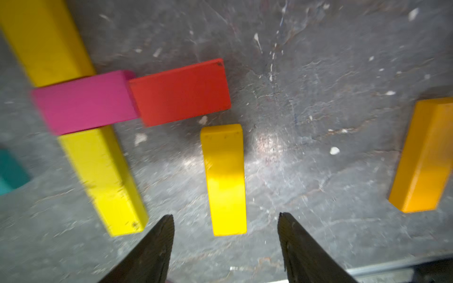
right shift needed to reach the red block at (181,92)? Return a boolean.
false
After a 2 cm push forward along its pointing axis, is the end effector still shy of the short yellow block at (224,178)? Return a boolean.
true
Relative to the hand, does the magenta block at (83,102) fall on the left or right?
left
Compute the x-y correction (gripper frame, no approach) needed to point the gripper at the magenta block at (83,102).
left 8.9 cm / up 6.0 cm
